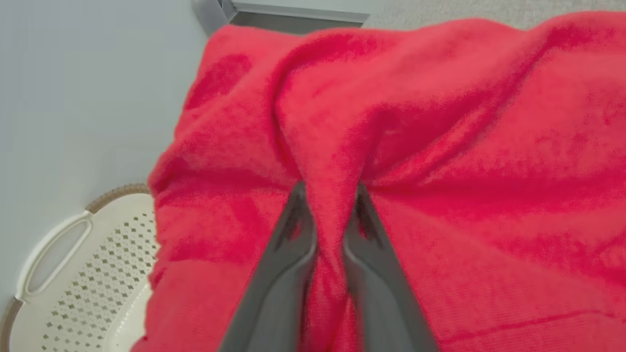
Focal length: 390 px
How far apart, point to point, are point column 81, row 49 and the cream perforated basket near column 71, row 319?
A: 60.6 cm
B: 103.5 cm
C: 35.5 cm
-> C: 35.5 cm
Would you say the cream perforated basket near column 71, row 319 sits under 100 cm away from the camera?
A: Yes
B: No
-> A: Yes
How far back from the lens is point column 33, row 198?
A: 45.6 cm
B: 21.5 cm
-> A: 45.6 cm
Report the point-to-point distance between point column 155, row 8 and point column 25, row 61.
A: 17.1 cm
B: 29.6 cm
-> A: 17.1 cm
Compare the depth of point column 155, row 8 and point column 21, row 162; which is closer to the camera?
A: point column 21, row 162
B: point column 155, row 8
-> A: point column 21, row 162
